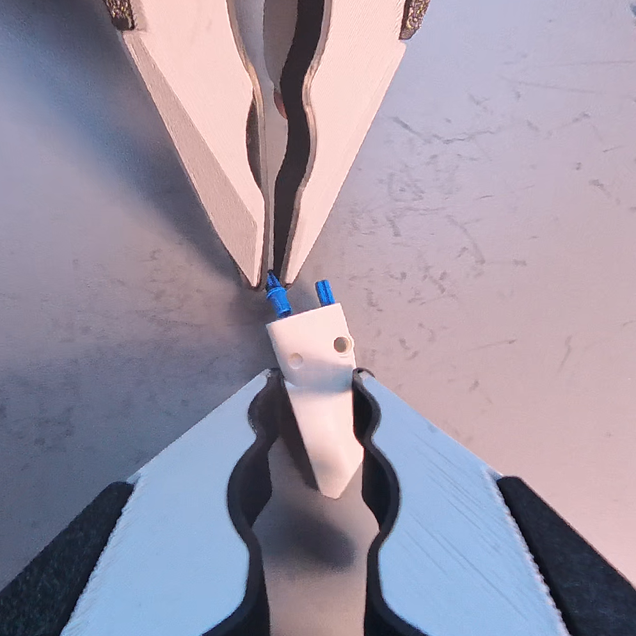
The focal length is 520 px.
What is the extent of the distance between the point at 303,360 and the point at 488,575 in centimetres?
8.9

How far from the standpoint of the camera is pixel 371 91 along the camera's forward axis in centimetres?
13.7

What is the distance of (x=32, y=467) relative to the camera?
0.139 metres

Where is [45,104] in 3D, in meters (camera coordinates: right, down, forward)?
(-0.084, -0.062, 0.179)

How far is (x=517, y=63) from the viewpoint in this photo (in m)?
0.215

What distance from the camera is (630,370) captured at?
0.179 m

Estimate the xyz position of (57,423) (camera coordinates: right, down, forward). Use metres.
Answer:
(-0.075, 0.032, 0.144)

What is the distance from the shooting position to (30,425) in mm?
143

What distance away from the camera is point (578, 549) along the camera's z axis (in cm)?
7.4

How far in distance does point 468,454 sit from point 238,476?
0.045 m

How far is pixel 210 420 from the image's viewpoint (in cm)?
11.0

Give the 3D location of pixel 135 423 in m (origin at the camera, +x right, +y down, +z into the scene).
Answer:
(-0.053, 0.033, 0.148)

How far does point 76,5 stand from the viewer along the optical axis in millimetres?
193

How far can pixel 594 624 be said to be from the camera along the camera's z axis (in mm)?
62
